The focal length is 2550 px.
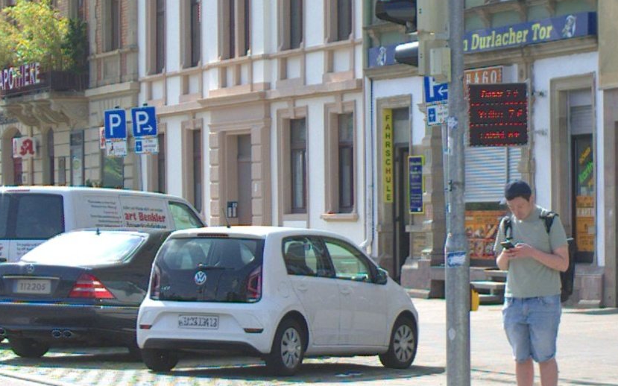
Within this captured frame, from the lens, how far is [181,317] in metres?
25.9

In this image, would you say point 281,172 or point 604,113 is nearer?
point 604,113

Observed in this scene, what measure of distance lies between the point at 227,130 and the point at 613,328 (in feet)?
79.1

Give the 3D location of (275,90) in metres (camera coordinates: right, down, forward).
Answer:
(-0.70, -2.12, 53.19)

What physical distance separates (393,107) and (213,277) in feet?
73.3

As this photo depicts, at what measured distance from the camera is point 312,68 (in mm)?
51992

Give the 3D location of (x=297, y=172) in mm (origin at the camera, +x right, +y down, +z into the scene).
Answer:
(-245, -426, 52618)

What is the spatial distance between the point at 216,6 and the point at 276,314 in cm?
3310

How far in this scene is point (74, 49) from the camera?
6412 centimetres

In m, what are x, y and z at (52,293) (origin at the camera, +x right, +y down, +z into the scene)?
(-2.77, 1.09, 27.51)

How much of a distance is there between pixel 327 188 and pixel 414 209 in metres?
4.20

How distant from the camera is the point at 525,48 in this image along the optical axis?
4201cm

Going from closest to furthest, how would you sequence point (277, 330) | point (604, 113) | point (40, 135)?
point (277, 330) < point (604, 113) < point (40, 135)

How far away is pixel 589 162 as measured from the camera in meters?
40.9

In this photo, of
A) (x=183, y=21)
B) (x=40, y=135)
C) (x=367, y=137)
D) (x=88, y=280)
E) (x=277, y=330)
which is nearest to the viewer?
(x=277, y=330)

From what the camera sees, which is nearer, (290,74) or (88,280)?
(88,280)

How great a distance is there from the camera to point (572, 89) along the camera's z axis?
134 feet

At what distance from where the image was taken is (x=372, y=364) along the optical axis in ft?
88.4

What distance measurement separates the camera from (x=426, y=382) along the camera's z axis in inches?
950

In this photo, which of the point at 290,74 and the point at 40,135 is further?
the point at 40,135

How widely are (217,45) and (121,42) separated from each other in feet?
21.2

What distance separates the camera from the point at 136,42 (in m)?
63.3

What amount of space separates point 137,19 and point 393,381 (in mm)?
40066
